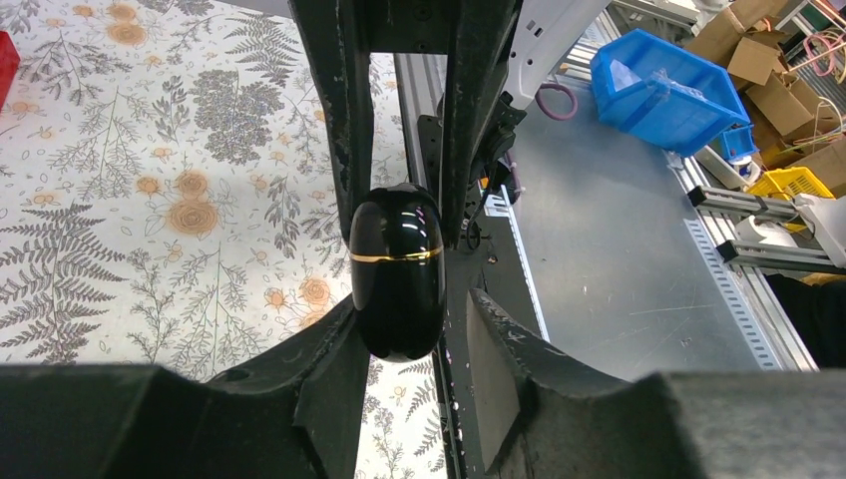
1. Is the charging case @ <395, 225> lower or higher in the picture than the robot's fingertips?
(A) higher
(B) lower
(A)
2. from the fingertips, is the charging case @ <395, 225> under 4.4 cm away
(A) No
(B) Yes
(A)
